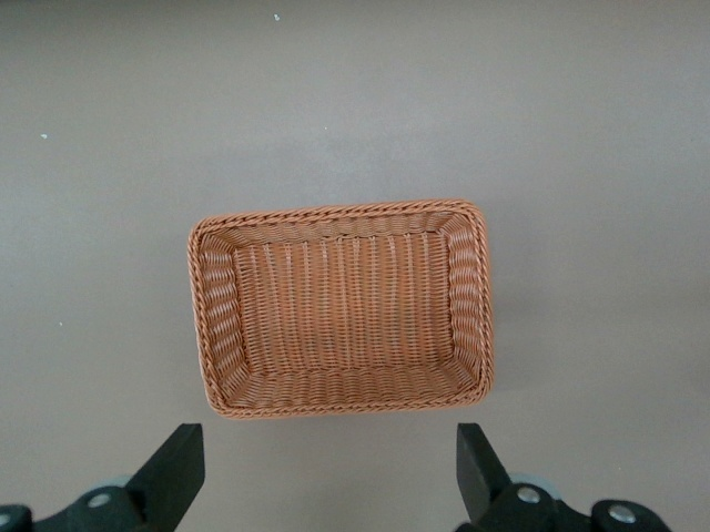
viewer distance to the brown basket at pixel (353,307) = 553 millimeters
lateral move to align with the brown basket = Right: 3 millimeters
